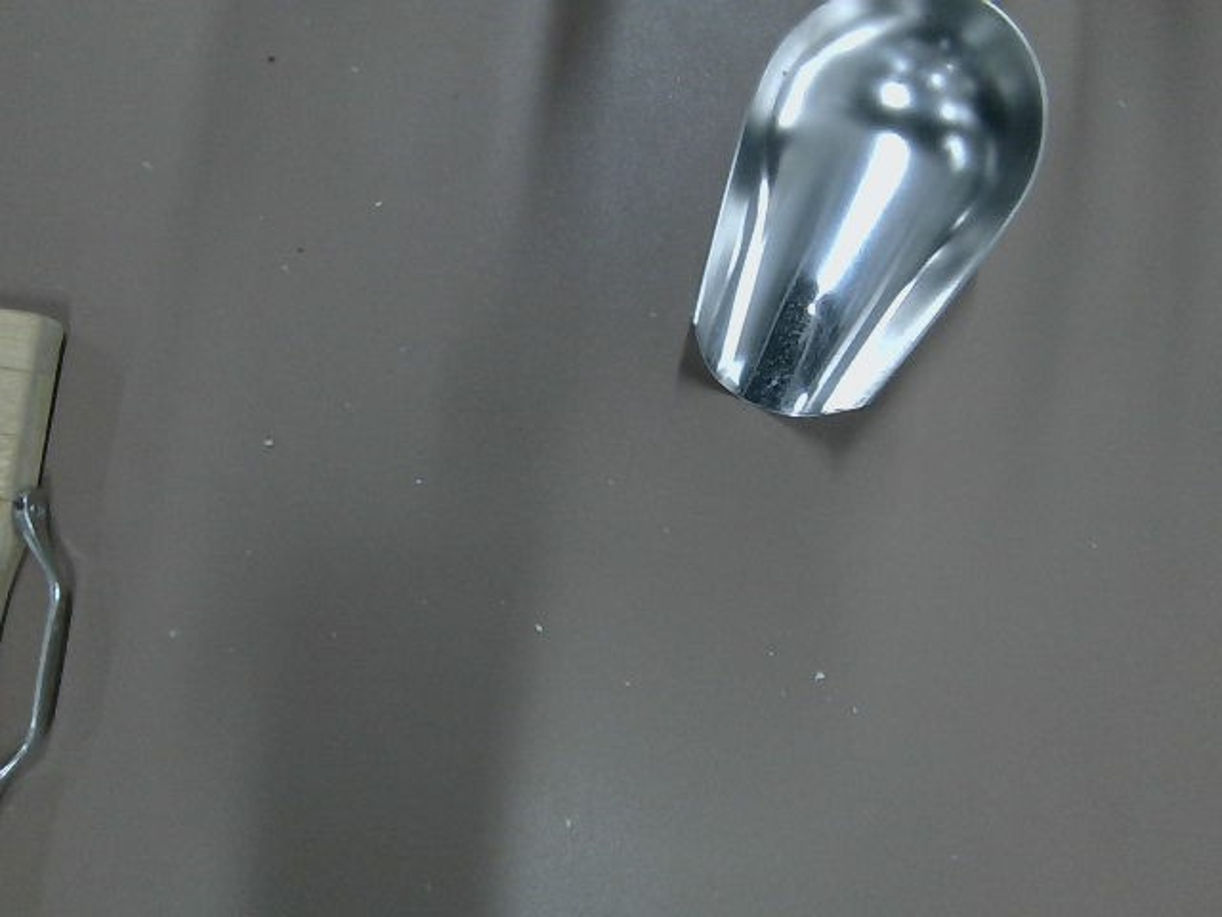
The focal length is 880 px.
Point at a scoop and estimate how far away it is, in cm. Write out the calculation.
Position in the image: (871, 213)
Edge pixels: (734, 157), (993, 244)
Apparent span = √((993 - 734)² + (244 - 157)²) = 273 px
Real span ≈ 9.3 cm
Depth = focal length × real span / apparent span = 880 × 9.3 / 273 = 30.0 cm
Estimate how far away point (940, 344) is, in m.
0.330
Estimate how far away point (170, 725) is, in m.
0.313
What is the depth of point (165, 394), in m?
0.320
